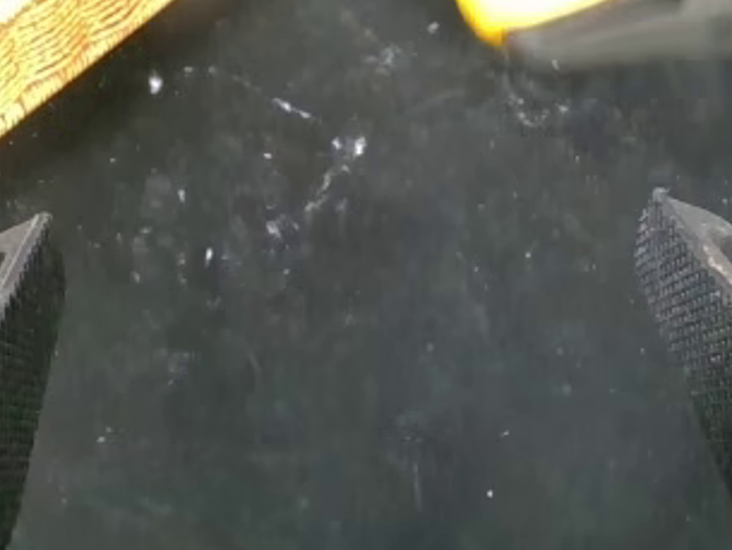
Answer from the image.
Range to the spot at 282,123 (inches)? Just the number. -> 12.9
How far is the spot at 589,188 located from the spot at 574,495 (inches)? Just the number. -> 5.0
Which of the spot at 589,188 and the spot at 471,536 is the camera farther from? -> spot at 589,188
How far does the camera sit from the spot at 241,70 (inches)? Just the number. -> 13.0
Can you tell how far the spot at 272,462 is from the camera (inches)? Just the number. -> 11.5
